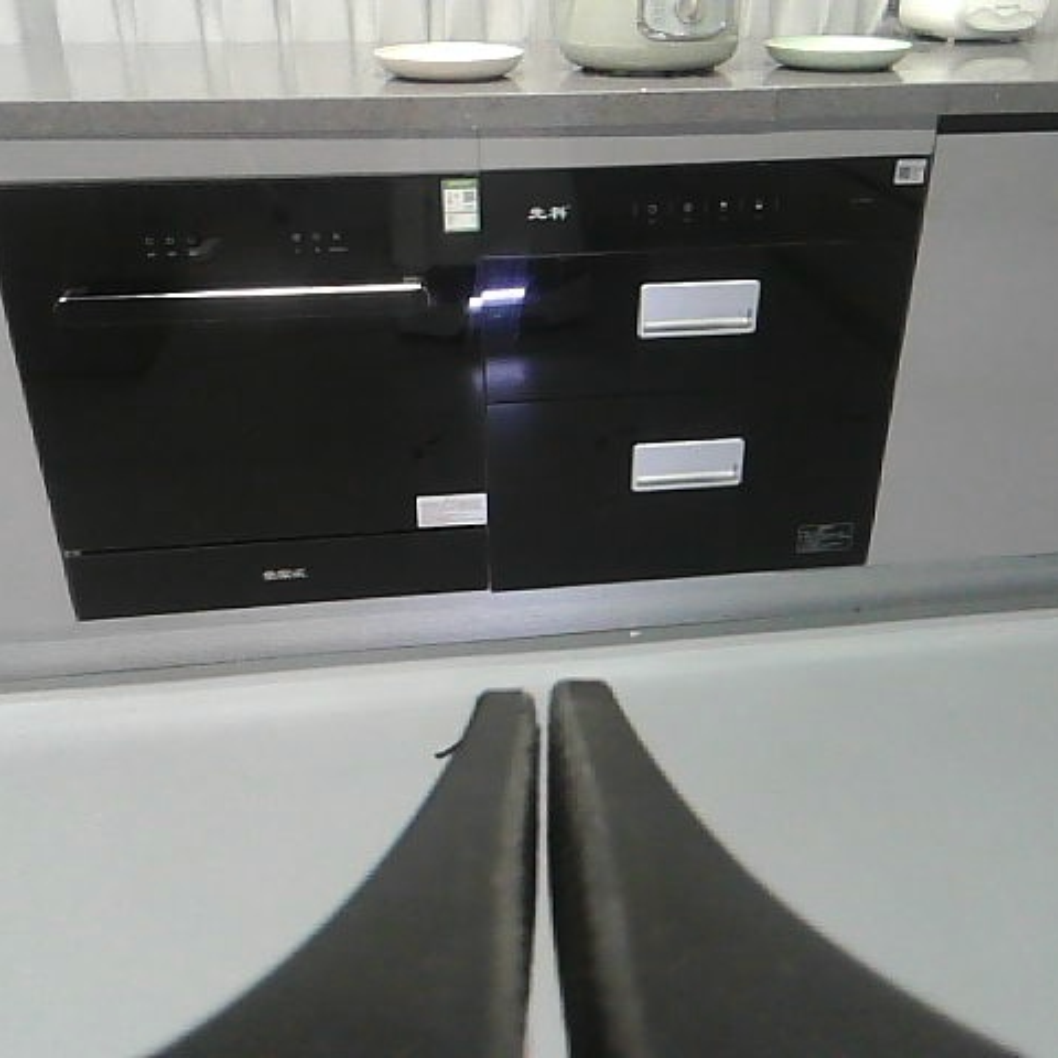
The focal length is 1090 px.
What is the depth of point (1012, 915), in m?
1.211
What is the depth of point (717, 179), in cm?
137.8
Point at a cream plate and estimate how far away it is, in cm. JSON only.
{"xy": [812, 56], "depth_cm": 143.4}
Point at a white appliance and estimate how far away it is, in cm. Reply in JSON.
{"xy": [600, 34], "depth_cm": 138.5}
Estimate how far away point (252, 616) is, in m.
1.595
